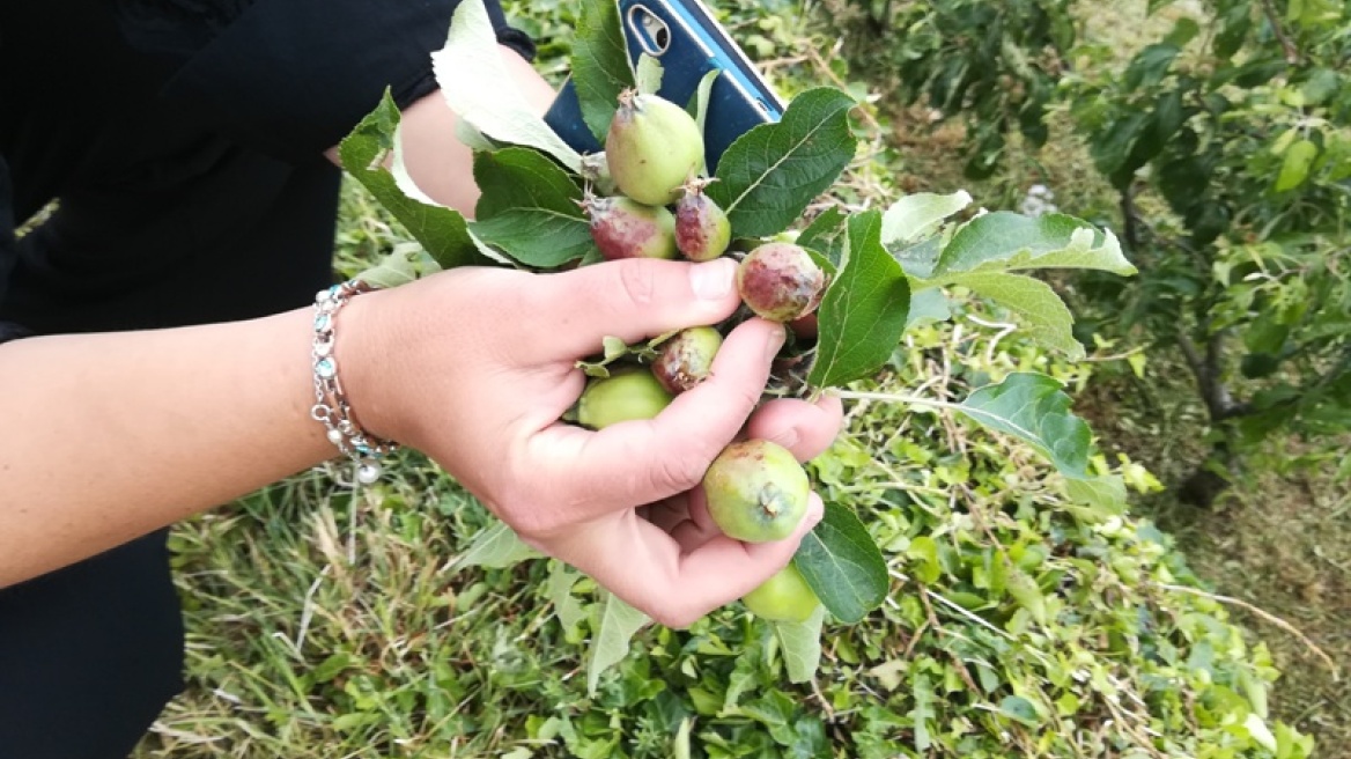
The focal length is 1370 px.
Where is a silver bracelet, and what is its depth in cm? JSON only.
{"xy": [334, 393], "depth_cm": 43.0}
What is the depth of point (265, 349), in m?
0.433
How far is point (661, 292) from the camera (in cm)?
38.2
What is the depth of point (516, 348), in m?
0.395
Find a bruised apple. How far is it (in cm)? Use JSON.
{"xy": [757, 491], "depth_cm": 38.7}
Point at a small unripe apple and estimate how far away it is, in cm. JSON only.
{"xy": [652, 147], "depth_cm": 38.3}
